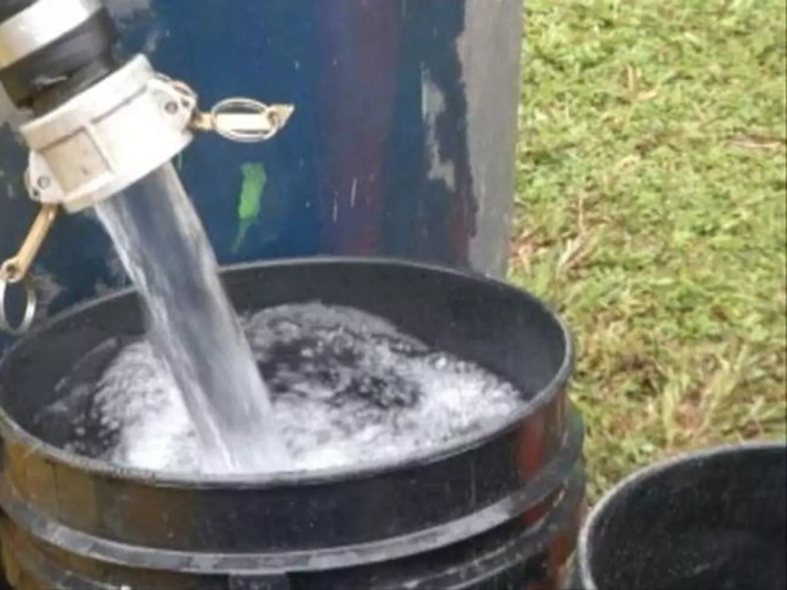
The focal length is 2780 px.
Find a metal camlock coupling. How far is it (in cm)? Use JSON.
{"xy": [114, 152], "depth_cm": 137.6}
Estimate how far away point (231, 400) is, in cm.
144.7
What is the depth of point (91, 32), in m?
1.383
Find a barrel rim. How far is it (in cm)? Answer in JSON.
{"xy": [280, 476], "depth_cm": 129.3}
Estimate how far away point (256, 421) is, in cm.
144.7
